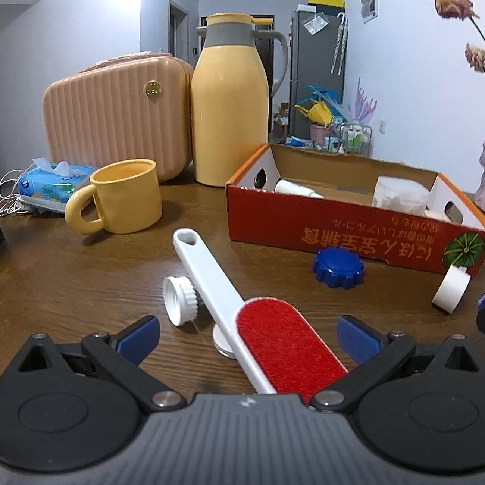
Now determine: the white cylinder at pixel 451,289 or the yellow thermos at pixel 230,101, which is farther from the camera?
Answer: The yellow thermos
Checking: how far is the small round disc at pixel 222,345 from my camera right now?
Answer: About 20.4 centimeters
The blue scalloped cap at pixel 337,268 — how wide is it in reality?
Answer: About 5.4 centimeters
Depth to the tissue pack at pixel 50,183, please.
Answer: About 36.8 centimeters
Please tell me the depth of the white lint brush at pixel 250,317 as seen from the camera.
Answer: About 19.1 centimeters
